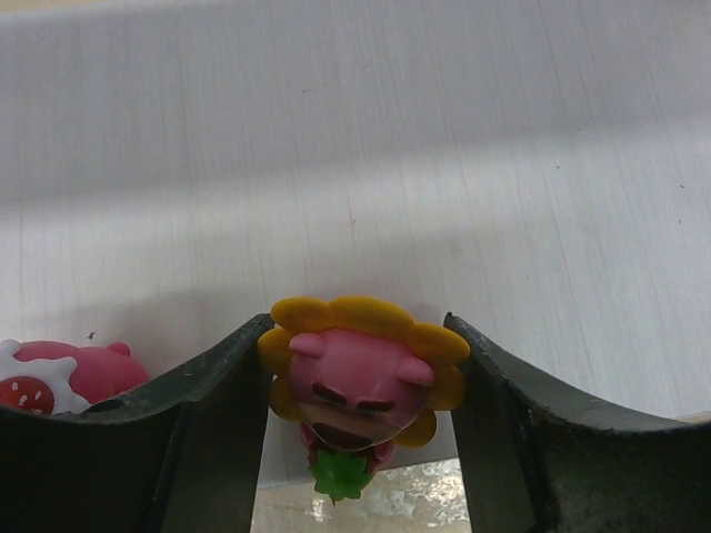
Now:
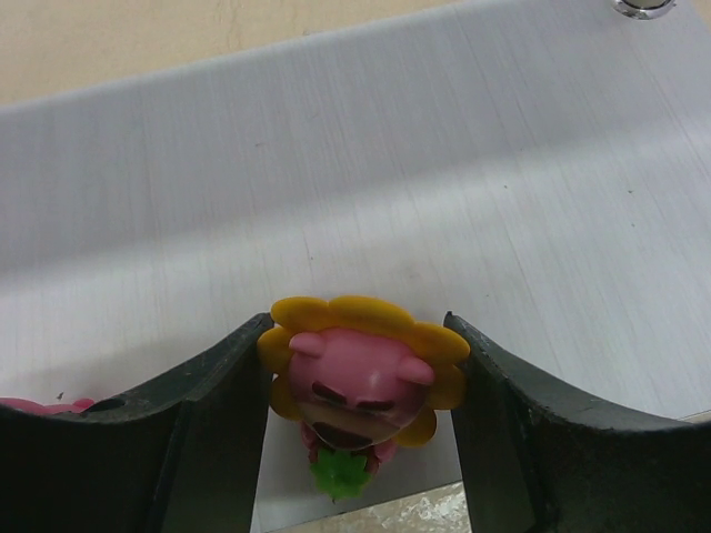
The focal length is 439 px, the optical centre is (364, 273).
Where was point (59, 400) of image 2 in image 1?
[91, 340]
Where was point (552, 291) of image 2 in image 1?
[591, 280]
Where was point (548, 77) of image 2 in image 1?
[616, 51]
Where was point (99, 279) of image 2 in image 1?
[131, 220]
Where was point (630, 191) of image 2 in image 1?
[681, 185]
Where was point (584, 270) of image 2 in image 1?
[625, 262]
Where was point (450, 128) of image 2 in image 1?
[508, 96]
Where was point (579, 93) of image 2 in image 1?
[646, 73]
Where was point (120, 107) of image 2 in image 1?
[154, 30]
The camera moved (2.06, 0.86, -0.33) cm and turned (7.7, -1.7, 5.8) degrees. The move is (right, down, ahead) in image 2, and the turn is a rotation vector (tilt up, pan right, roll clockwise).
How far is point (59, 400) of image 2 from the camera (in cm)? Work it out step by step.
Match in image 1: (91, 340)
Lens distortion: small
Without the rotation = (91, 340) rotated by (-7.7, 1.7, -5.8) degrees = (111, 428)
Shift in x = 111 - 59 = 52 px
Pixels from centre = 111 - 364 = -253 px
Depth = (focal length × move right - pixels from centre × move ahead) / shift = (439 × 2.06 - (-253) × (-0.33)) / 52 = (904.34 - 83.49) / 52 = 820.85 / 52 = 15.8 cm
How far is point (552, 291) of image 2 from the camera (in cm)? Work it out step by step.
Match in image 1: (591, 280)
Lens distortion: small
Without the rotation = (591, 280) rotated by (-7.7, 1.7, -5.8) degrees = (612, 316)
Shift in x = 612 - 552 = 60 px
Pixels from centre = 612 - 364 = 248 px
Depth = (focal length × move right - pixels from centre × move ahead) / shift = (439 × 2.06 - 248 × (-0.33)) / 60 = (904.34 - (-81.84)) / 60 = 986.18 / 60 = 16.4 cm
